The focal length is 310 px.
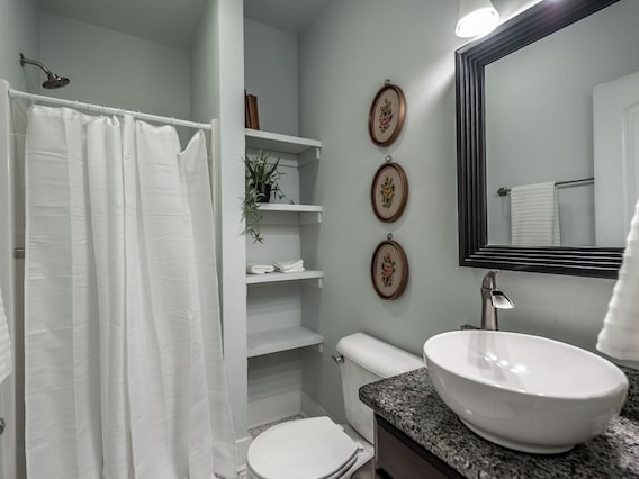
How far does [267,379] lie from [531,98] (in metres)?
2.20

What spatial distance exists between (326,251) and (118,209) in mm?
1201

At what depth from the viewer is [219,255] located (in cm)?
174

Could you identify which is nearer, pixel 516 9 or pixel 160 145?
pixel 516 9

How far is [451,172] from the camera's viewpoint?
1.29 m

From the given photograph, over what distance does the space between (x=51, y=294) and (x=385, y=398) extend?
1439 millimetres

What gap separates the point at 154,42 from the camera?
7.04 ft

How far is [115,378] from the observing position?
4.42ft

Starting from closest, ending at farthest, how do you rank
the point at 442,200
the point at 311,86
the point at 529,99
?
1. the point at 529,99
2. the point at 442,200
3. the point at 311,86

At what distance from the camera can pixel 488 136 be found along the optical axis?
1.14 m

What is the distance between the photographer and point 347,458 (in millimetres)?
1278

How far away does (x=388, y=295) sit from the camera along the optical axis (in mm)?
1586

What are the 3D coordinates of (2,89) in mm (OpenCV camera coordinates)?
(-1269, -602, 1235)

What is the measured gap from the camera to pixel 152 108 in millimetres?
2142

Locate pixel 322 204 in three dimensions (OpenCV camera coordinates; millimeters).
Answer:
(19, -243, 2137)

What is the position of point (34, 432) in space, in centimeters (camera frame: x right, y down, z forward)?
(-119, 80, 129)

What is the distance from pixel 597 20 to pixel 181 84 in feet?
7.60

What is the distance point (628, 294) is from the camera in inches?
20.5

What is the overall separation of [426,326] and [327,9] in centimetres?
207

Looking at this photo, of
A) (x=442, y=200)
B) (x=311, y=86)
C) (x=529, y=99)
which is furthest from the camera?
(x=311, y=86)

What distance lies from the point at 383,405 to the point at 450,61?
130 cm

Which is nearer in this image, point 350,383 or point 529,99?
point 529,99

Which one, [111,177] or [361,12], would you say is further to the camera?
[361,12]
